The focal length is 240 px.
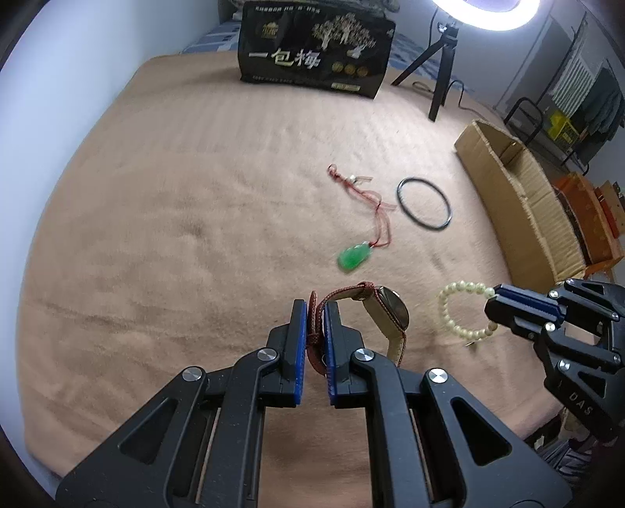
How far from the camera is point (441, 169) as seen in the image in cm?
28.0

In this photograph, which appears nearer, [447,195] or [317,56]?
[447,195]

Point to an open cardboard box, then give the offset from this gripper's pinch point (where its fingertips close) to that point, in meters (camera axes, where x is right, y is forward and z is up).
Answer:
(512, 195), offset (0.231, 0.073, 0.094)

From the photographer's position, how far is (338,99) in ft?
1.05

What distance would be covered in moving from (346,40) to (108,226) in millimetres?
397

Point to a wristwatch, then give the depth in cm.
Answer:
(390, 312), 12.2 cm

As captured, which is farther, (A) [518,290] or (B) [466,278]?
(B) [466,278]

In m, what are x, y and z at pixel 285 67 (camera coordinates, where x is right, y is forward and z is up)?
(-0.043, 0.298, 0.280)

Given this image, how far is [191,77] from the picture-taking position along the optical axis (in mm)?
314

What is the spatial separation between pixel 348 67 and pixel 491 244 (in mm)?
327

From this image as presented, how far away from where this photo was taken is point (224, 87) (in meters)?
0.30

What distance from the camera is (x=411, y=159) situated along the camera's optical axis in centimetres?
27.5

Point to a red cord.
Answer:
(377, 208)

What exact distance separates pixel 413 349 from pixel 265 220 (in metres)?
0.16

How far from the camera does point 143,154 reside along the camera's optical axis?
216 mm

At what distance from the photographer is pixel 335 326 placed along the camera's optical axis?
97mm

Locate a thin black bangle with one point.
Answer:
(423, 203)

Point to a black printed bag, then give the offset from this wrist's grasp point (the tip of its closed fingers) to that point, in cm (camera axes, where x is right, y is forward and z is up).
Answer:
(312, 50), offset (-0.1, 14.8, 33.4)

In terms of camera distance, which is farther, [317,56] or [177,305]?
[317,56]

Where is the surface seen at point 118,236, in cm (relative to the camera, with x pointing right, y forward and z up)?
(-18.3, 17.0, 1.0)

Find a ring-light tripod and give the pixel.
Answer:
(441,70)

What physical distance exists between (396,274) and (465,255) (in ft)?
0.31

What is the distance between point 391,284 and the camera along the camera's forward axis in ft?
0.63
